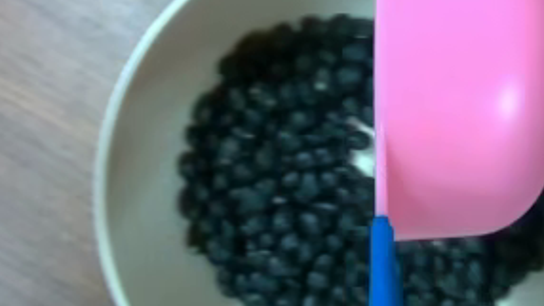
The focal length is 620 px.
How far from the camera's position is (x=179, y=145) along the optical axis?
234 millimetres

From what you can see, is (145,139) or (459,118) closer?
(459,118)

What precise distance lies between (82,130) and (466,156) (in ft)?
0.786

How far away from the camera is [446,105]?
0.110 meters

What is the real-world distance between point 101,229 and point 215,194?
47 mm

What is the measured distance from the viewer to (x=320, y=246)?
233 mm

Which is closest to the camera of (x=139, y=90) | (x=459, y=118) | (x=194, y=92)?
(x=459, y=118)

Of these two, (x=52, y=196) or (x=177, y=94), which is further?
(x=52, y=196)

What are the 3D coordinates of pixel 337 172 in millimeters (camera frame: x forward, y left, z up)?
(239, -26, -7)

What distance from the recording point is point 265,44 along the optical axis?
0.237 m

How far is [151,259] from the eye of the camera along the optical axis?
21.5cm

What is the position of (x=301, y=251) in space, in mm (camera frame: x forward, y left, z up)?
(231, -12, -37)

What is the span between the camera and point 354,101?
0.240 metres

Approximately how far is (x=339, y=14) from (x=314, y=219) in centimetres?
7.9

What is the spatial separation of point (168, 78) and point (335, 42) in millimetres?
64

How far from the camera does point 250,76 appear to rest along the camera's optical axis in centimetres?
23.5

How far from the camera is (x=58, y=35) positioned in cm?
32.3

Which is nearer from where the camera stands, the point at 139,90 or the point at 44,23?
the point at 139,90

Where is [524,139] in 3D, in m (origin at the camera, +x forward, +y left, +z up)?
(0.111, -0.048, 0.003)

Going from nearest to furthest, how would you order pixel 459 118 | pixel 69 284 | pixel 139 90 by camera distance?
pixel 459 118
pixel 139 90
pixel 69 284

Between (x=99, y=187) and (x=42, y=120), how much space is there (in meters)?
0.134

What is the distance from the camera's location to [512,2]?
0.109 metres
